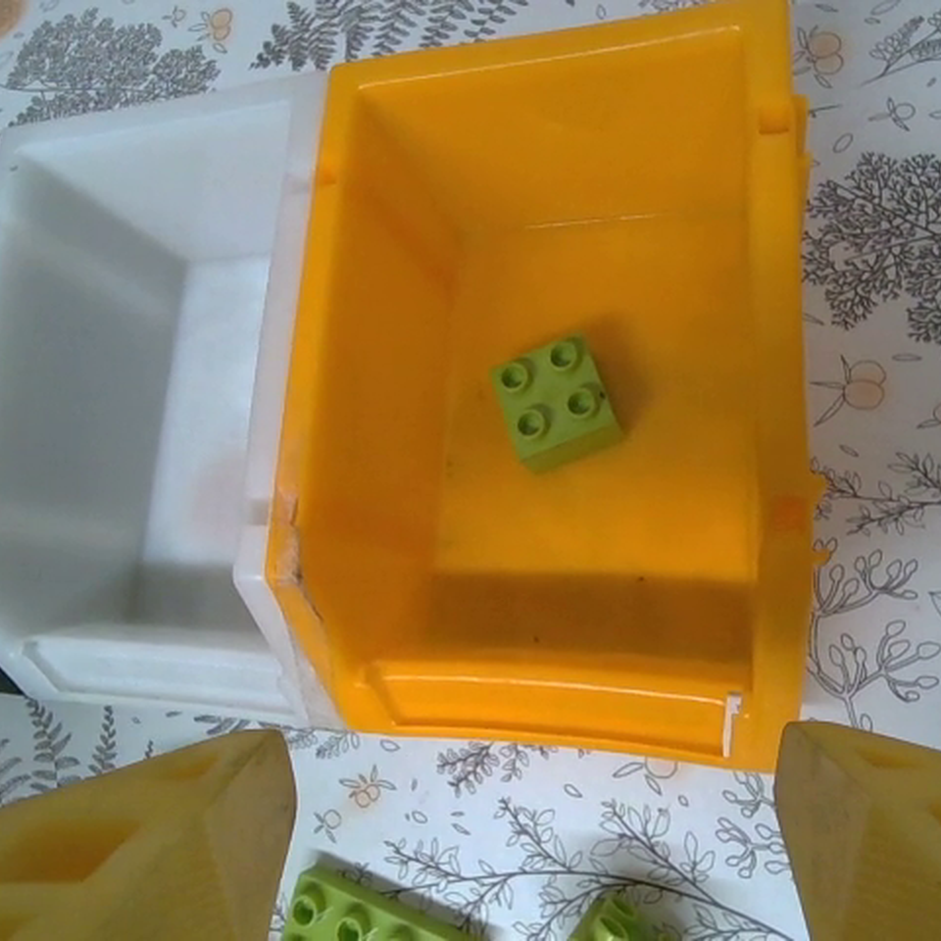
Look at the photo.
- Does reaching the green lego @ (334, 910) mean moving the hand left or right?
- Left.
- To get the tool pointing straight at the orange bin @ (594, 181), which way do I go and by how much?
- Right: 22 millimeters, up: 53 millimeters.
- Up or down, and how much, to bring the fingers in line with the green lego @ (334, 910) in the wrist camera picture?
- Down: 147 millimeters.
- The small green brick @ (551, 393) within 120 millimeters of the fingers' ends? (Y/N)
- N.
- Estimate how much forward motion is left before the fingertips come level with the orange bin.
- 184 millimeters.
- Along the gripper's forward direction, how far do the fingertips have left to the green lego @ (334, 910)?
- 83 millimeters.
